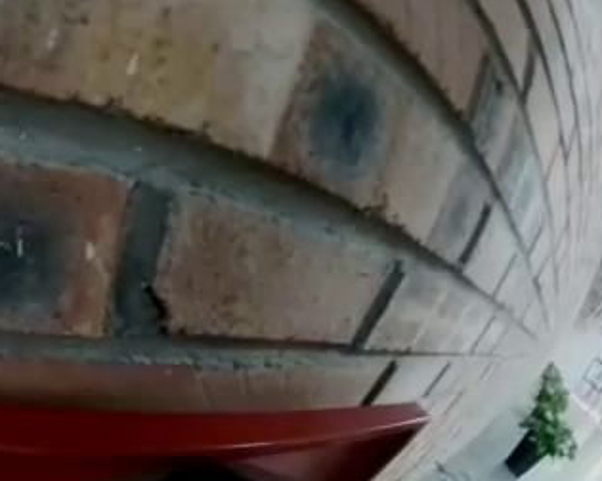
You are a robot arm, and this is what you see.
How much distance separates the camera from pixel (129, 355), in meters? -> Approx. 0.080 m.
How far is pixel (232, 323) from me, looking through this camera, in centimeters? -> Approx. 10.2 cm.
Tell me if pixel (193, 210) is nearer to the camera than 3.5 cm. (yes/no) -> No.
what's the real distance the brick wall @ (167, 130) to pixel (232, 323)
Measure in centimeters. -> Approx. 6.9 cm.
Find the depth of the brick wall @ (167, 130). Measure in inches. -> Approx. 2.7 in.
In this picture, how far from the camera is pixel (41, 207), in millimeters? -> Approx. 53 mm.
